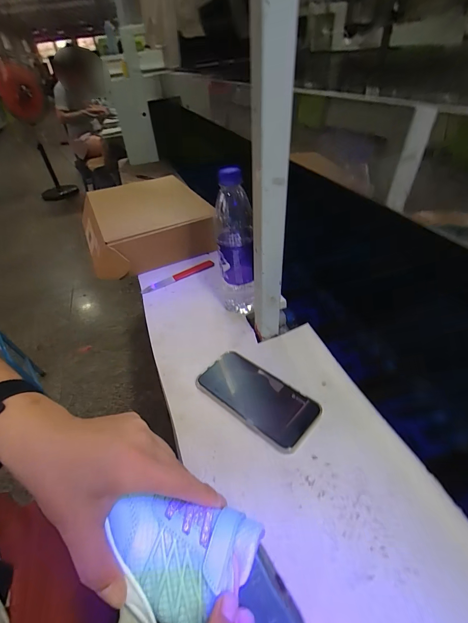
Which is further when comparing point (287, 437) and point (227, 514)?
point (287, 437)

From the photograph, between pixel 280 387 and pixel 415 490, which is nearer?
pixel 415 490

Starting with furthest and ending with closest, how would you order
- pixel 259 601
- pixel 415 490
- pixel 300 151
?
1. pixel 300 151
2. pixel 415 490
3. pixel 259 601

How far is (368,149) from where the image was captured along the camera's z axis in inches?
17.45

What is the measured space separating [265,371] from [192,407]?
11.5 cm

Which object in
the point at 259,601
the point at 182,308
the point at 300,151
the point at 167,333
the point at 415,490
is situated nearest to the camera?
the point at 259,601

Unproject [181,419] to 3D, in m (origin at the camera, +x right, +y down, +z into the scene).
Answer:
(-0.072, 0.148, 0.389)

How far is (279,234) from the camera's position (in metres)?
0.38

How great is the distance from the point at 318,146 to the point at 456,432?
1.476ft

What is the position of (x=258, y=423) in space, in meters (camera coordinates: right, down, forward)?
(0.029, 0.144, 0.369)

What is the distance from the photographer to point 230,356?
0.46 meters

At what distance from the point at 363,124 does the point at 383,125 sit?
0.02m

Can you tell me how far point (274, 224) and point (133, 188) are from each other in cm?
66.0

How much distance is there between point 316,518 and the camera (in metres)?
0.29

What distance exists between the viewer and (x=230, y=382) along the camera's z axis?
420mm

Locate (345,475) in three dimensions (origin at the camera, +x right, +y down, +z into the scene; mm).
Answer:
(120, 182, 325)

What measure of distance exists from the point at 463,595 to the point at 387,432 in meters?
0.15

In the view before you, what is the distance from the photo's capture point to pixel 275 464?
0.34 meters

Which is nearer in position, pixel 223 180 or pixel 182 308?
pixel 223 180

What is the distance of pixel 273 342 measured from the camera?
47.6cm

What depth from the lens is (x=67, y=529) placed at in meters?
0.20

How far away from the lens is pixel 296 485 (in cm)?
32.0

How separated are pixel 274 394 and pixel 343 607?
21.2 cm
